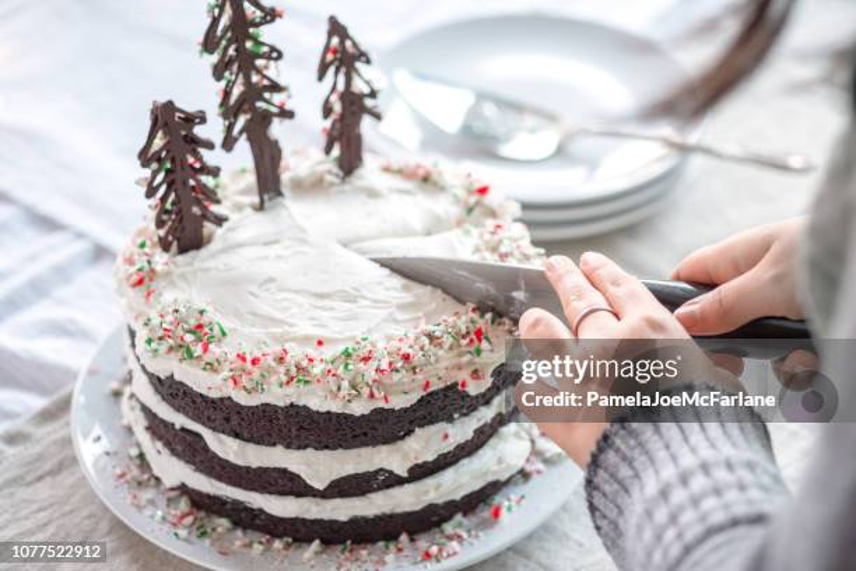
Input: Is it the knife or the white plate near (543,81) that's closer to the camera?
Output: the knife
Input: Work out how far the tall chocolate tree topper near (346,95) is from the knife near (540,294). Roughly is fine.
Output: 15 centimetres
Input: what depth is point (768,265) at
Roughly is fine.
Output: 67 centimetres
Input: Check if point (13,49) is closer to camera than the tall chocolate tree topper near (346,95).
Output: nope
